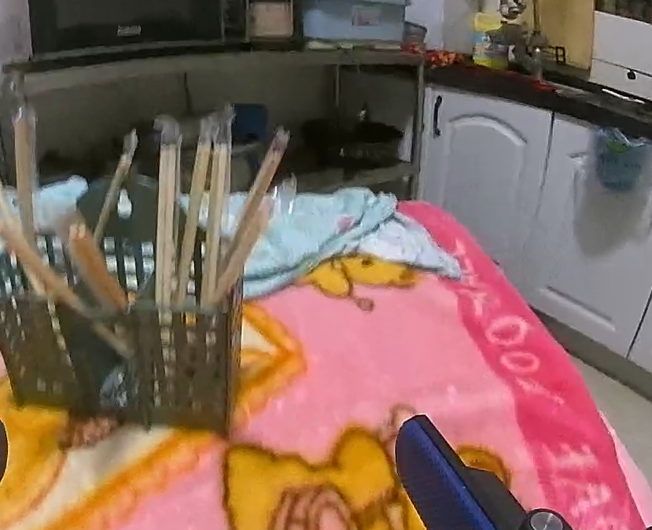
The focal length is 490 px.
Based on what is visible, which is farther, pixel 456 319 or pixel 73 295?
pixel 456 319

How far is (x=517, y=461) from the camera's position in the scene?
12.59 inches

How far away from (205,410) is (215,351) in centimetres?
5.4

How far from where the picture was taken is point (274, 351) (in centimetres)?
41.2

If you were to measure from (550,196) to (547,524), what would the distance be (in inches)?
54.02

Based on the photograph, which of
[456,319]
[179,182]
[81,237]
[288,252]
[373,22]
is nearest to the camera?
[81,237]

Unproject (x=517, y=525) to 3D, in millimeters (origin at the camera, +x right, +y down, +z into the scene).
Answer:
(39, 47, 77)

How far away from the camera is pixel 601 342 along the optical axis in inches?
50.04

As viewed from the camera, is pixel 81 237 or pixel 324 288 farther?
pixel 324 288

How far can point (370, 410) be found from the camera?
0.356 m

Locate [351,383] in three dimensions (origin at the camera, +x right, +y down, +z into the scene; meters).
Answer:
(0.023, 0.094, 0.383)

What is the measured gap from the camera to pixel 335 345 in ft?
1.400

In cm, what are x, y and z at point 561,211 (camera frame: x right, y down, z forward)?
(68.6, -15.5, 126.7)

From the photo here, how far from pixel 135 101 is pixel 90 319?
1072 millimetres

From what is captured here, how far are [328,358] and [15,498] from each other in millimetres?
270

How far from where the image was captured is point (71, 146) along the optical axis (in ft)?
3.535

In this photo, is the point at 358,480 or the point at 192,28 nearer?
the point at 358,480

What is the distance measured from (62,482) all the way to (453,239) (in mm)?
551

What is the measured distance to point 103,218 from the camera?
309mm

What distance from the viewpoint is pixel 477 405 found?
1.204ft

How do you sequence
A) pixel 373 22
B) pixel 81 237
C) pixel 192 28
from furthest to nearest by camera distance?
pixel 373 22
pixel 192 28
pixel 81 237

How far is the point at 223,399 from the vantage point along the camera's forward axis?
1.008 feet

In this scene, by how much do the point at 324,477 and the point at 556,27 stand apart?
1816mm
